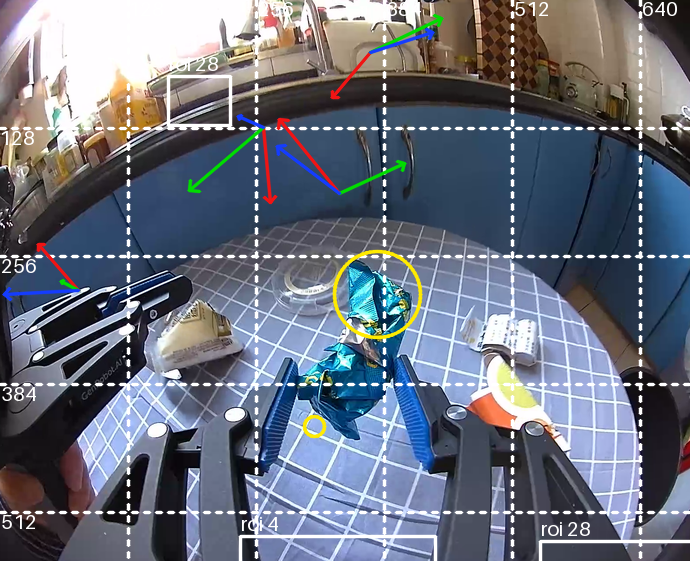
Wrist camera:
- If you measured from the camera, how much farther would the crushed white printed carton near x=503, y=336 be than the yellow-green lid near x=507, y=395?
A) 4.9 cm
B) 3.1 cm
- A
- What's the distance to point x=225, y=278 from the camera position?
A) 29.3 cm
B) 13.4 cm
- A
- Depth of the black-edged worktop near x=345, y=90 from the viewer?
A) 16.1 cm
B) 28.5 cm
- B
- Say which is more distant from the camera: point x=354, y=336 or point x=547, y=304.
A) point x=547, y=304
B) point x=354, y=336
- A
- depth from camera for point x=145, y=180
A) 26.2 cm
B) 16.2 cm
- A
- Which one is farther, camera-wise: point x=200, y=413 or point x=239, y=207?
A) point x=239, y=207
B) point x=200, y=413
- A
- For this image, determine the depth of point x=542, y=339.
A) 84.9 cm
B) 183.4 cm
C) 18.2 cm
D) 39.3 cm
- C
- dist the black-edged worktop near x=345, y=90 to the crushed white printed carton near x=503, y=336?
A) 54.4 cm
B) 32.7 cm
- B
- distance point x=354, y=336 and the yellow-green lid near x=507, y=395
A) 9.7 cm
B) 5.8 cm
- A
